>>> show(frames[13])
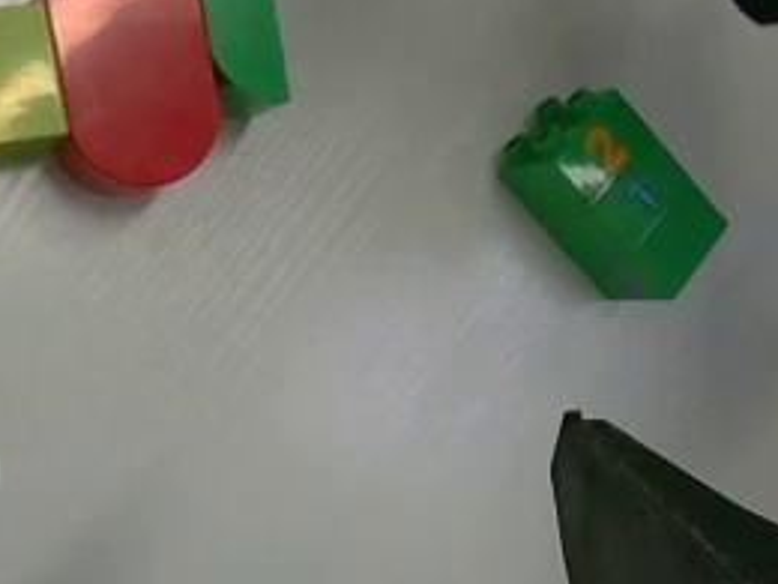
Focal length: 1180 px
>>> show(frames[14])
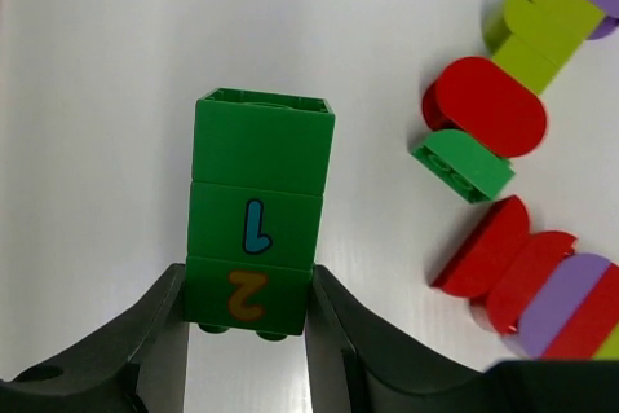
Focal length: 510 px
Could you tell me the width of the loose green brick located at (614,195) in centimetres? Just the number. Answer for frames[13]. 4.2
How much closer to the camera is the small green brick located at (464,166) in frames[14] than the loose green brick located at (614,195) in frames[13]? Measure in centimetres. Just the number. 7.4
